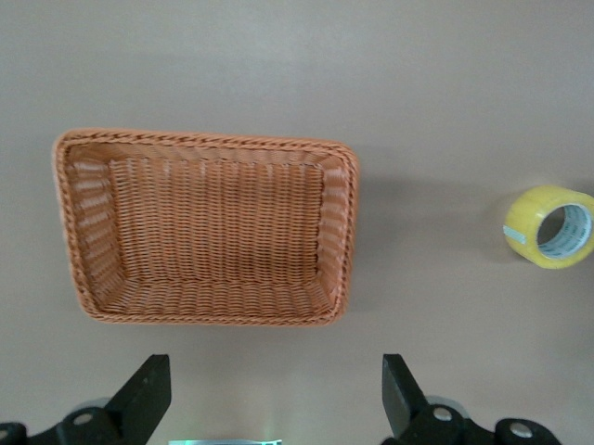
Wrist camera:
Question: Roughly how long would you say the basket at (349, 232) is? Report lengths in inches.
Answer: Around 13.2 inches long.

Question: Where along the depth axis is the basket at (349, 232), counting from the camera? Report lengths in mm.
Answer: It's roughly 431 millimetres from the lens.

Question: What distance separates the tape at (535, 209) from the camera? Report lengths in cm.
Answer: 47.3 centimetres from the camera.

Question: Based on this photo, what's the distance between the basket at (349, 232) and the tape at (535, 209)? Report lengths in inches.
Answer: Estimated: 10.1 inches.

